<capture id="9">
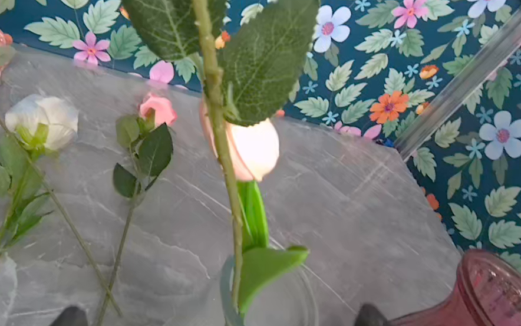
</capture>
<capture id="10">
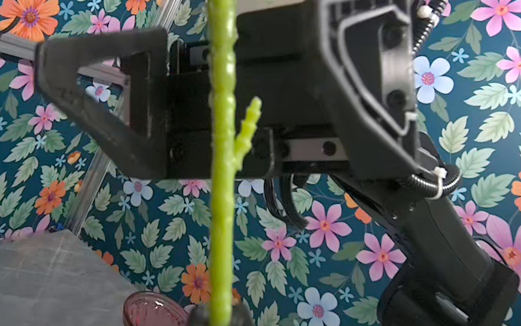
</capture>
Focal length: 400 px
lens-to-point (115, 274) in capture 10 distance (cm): 96.6
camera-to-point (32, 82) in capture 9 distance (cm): 50.9
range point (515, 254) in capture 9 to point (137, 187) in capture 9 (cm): 69.8
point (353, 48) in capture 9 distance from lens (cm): 72.9
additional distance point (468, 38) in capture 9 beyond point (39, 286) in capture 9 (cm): 40.7
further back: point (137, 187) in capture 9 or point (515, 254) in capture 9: point (515, 254) in capture 9
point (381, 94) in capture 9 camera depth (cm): 83.3
